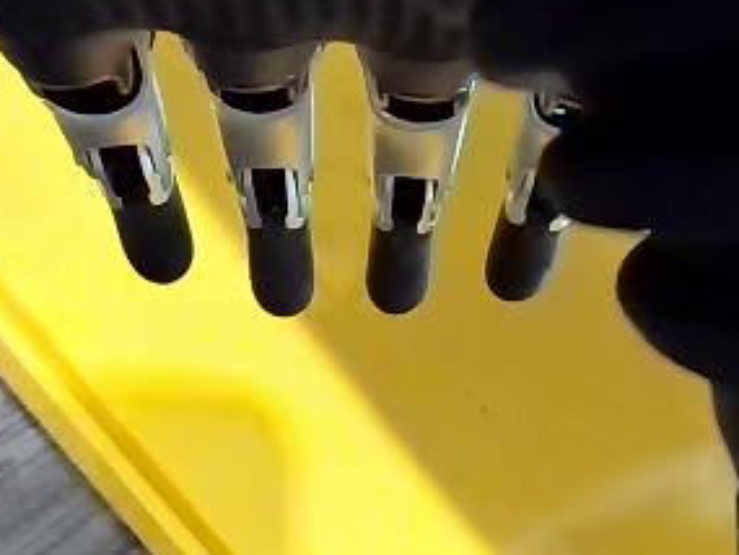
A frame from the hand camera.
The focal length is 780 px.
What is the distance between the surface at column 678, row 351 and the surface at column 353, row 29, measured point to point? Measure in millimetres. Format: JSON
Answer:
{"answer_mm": 47}
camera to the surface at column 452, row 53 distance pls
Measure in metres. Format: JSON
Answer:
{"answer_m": 0.092}
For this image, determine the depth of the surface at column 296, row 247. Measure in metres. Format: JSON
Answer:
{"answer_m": 0.172}
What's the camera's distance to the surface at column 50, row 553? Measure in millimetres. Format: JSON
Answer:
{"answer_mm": 543}
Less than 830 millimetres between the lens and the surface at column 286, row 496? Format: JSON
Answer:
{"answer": true}
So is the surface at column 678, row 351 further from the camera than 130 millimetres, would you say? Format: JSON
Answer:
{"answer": false}
